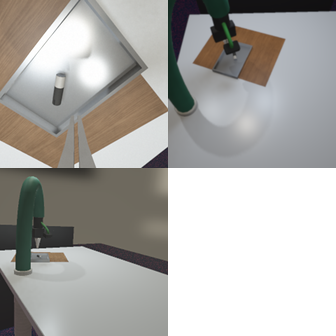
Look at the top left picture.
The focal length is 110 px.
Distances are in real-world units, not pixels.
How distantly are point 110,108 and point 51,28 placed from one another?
0.16m

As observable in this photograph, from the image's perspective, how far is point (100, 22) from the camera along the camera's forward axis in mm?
139

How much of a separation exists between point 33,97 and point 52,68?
61 millimetres

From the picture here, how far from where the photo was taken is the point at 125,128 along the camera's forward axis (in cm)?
22.9

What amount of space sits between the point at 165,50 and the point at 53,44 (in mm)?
152

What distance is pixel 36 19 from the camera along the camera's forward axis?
0.13 meters

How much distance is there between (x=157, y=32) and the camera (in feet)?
0.50

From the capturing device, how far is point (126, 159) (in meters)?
0.28

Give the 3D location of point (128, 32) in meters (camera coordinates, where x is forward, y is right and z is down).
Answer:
(0.150, 0.056, -0.066)

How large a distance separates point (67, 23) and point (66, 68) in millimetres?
58

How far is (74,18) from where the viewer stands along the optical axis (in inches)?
5.28

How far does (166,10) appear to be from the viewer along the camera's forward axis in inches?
5.62

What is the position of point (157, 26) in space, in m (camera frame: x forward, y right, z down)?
(0.150, 0.092, -0.072)

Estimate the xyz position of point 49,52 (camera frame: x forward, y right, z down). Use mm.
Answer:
(149, -48, -43)

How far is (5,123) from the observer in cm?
20.4

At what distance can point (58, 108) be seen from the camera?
192mm

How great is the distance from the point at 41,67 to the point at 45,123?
0.10 metres
